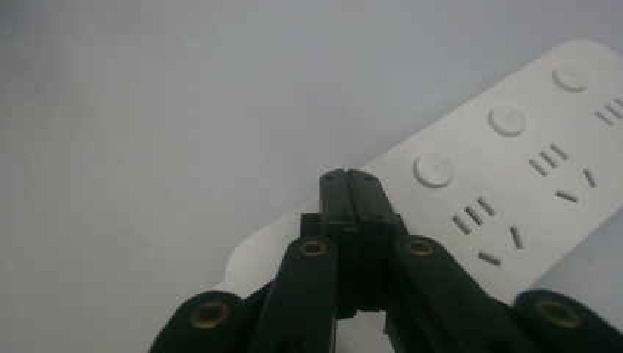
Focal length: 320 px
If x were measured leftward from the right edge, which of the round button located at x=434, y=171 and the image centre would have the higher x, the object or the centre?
the centre
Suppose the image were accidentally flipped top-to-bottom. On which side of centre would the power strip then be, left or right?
right
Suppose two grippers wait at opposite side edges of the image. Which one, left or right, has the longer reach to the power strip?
left
